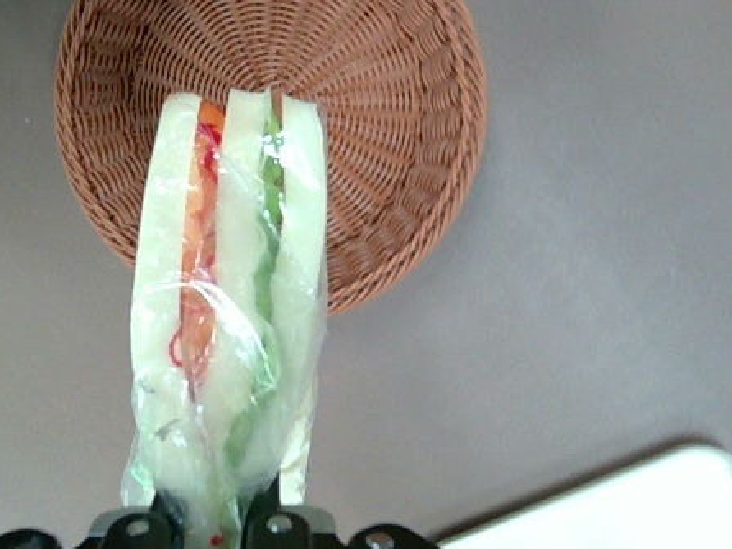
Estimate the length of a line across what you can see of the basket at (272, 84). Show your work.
Physical size ≈ 28.9 cm
Edges: (63, 35), (483, 134)
Size in pixels = √((483 - 63)² + (134 - 35)²) = 432 px
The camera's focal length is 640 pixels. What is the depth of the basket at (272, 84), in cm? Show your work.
Depth = focal length × physical size / size in pixels = 640 × 28.9 / 432 = 42.8 cm
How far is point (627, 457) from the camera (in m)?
0.491
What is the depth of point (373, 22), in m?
0.439
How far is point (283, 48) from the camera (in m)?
0.452
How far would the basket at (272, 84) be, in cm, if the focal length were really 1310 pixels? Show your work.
Depth = focal length × physical size / size in pixels = 1310 × 28.9 / 432 = 87.6 cm
